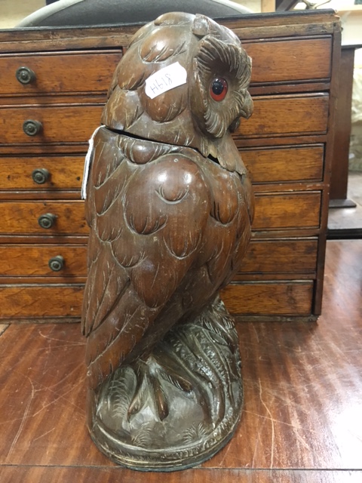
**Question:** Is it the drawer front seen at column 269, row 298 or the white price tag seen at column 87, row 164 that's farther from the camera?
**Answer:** The drawer front

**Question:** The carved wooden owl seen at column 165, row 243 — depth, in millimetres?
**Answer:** Approximately 370 mm

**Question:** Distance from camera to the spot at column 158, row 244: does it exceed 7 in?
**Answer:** Yes

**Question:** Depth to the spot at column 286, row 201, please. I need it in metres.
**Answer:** Approximately 0.564 m

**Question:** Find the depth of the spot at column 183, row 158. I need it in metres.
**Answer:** Approximately 0.377 m

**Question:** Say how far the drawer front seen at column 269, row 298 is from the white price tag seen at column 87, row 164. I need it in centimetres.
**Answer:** Approximately 27.5 cm

